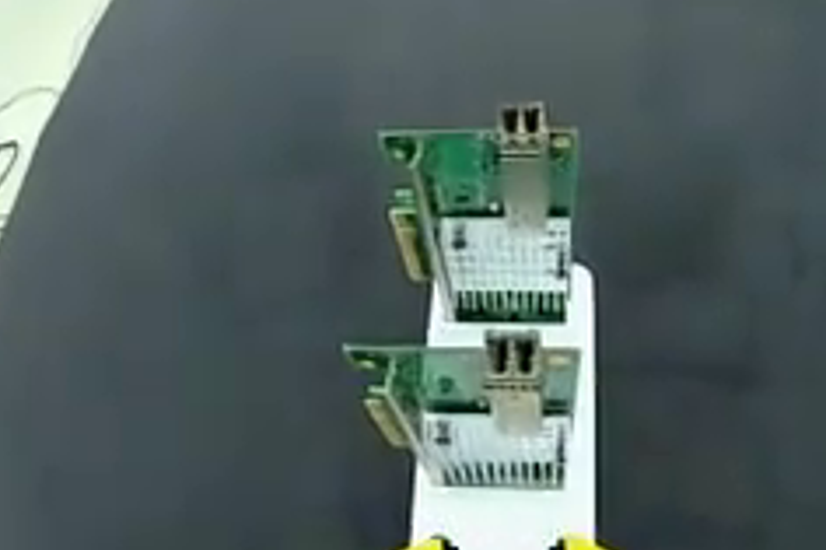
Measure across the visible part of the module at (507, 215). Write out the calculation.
Physical size ~ 6.7 cm
Edges: (390, 215), (572, 215)
Size in pixels = 572 - 390 = 182 px
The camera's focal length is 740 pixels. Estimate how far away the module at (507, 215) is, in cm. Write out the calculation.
Distance from the camera = focal length * physical size / size in pixels = 740 * 6.7 / 182 = 27.2 cm
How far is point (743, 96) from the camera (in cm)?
42.7
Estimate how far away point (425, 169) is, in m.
0.24
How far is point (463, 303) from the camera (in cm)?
32.4
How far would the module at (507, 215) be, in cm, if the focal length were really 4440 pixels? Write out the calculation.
Distance from the camera = focal length * physical size / size in pixels = 4440 * 6.7 / 182 = 163.5 cm
